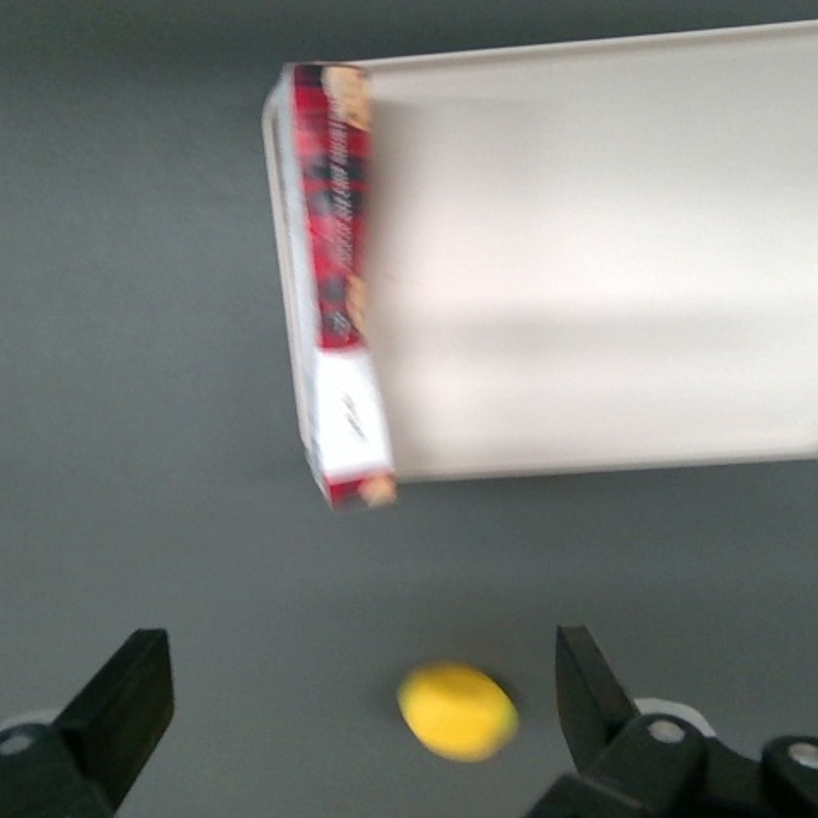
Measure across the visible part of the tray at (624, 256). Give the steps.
Actual span ≈ 26.6 cm
Opposite edges: (632, 38), (656, 464)
Span in the image = √((656 - 632)² + (464 - 38)²) = 427 px
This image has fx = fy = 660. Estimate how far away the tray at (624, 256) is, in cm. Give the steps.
Depth = focal length × actual span / span in the image = 660 × 26.6 / 427 = 41.1 cm
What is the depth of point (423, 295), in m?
0.432
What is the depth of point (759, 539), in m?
0.464
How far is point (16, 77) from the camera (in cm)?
40.8
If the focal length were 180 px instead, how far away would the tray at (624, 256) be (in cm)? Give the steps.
Depth = focal length × actual span / span in the image = 180 × 26.6 / 427 = 11.2 cm
